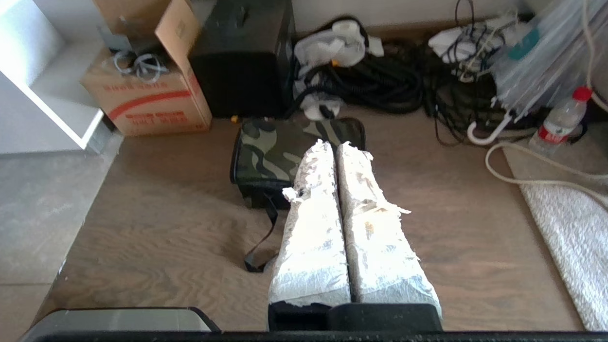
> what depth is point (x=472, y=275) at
0.695 m
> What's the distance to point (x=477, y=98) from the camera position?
0.998 m
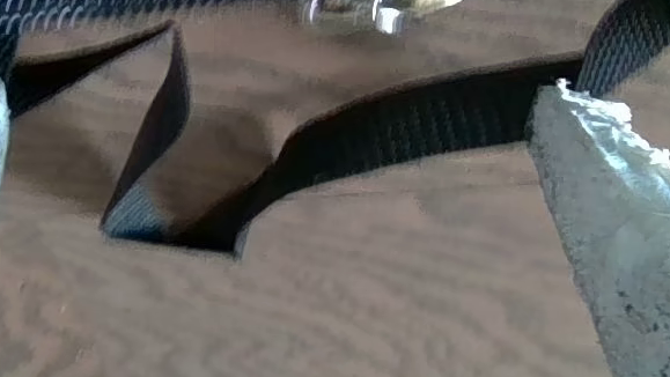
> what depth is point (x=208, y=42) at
0.269 m
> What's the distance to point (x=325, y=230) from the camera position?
0.303 m
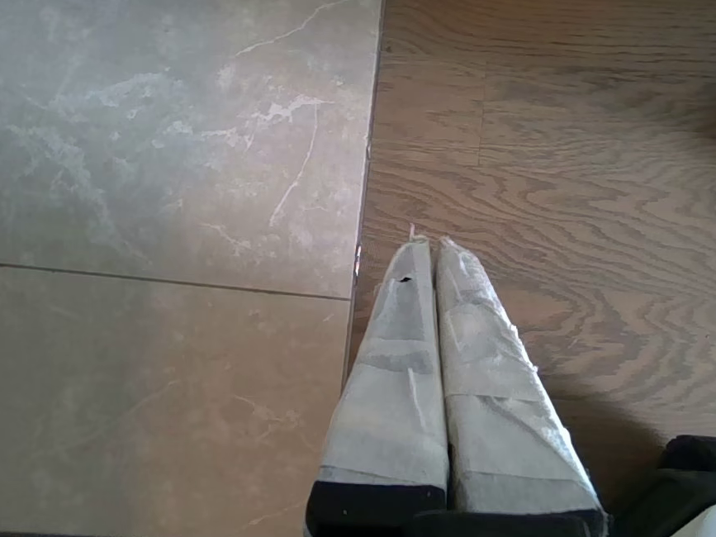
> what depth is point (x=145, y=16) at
0.661 m
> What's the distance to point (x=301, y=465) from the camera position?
0.584 m
